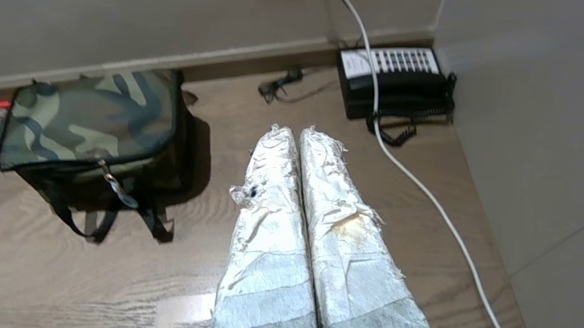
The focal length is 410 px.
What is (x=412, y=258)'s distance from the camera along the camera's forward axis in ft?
2.379

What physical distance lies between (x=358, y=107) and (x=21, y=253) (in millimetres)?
728

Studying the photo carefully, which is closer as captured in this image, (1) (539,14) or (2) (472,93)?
(1) (539,14)

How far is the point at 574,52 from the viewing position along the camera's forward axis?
0.498 m

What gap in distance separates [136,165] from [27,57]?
1.435 feet

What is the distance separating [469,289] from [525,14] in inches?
16.90

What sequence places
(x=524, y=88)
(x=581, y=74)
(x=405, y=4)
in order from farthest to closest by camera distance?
1. (x=405, y=4)
2. (x=524, y=88)
3. (x=581, y=74)

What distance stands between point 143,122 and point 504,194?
616 mm

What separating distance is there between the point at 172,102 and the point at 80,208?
0.989 ft

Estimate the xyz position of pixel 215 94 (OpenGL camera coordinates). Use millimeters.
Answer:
(-177, 159, -931)

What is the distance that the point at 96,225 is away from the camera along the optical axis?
77.5cm

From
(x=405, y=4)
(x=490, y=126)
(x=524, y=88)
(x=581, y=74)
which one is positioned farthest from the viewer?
(x=405, y=4)

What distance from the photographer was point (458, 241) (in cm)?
73.7

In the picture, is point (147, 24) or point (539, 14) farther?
point (147, 24)

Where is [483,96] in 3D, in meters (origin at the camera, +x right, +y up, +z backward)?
(0.326, 0.115, -0.723)

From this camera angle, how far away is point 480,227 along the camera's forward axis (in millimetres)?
748

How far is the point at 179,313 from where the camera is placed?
0.688 metres

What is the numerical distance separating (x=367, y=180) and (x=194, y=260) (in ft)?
1.185

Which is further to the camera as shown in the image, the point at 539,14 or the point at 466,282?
the point at 466,282

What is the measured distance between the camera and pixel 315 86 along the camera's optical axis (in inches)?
36.55

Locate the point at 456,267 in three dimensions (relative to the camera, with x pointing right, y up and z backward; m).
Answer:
(0.278, -0.176, -0.715)

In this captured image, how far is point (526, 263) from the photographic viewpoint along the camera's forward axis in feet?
2.109

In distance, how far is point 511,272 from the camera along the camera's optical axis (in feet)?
2.266
